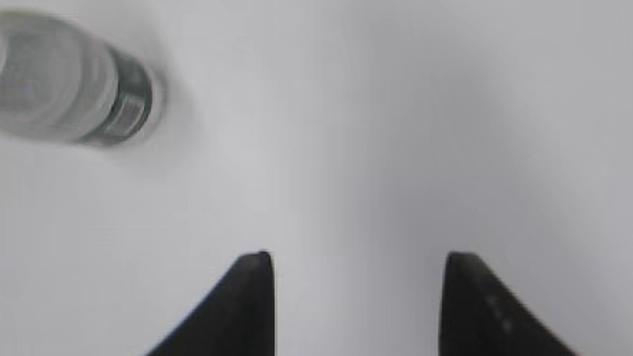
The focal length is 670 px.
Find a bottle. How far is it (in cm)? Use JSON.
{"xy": [26, 73], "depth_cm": 27.6}
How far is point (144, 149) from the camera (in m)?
0.397
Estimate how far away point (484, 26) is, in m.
0.398
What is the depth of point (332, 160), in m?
0.393
